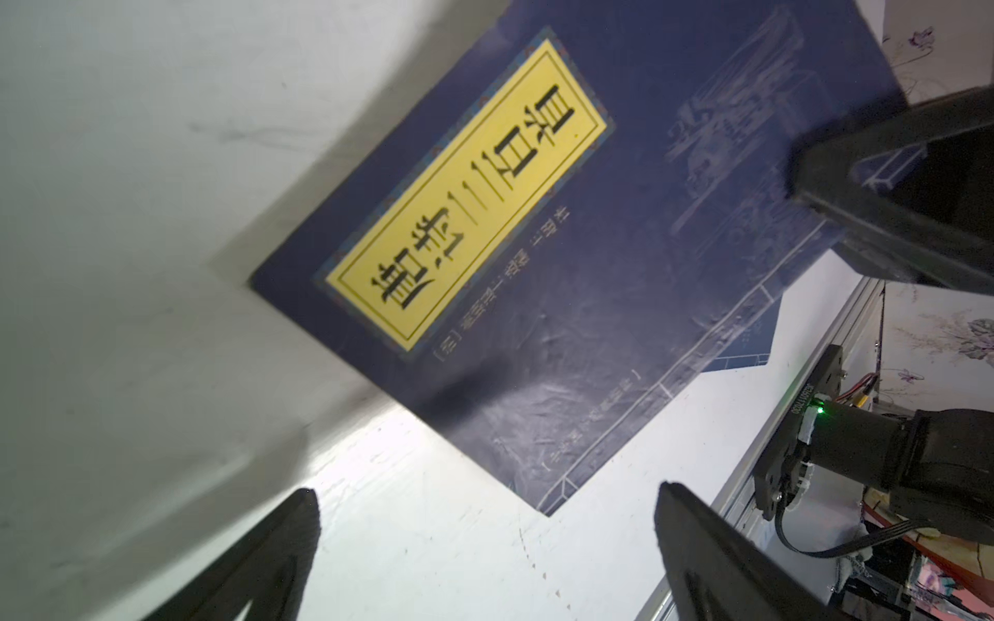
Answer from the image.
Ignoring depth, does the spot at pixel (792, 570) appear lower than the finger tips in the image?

yes

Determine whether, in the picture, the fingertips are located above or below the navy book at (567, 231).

below

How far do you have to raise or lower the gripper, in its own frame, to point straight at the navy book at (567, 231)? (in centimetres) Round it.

6 up

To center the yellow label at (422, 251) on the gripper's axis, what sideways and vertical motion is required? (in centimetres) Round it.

2 left and 6 up

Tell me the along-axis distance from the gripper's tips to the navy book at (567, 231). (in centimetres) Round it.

5

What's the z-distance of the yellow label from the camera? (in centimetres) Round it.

10

